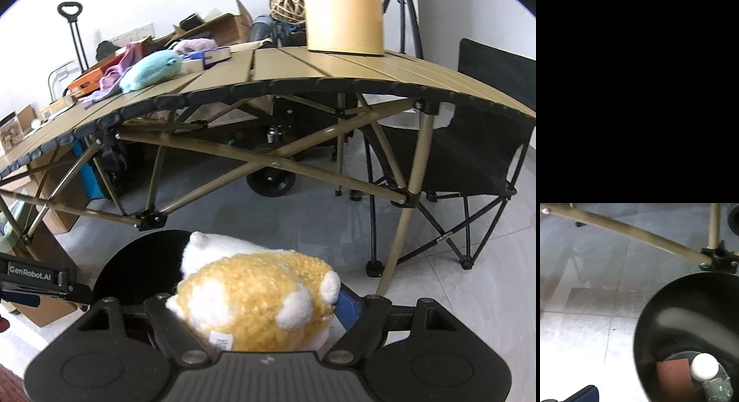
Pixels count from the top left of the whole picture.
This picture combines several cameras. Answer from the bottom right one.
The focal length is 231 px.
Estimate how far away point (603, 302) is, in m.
0.589
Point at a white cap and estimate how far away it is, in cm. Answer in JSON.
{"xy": [704, 365], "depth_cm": 49.6}
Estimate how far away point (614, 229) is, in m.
0.227
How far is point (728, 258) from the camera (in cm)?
26.2
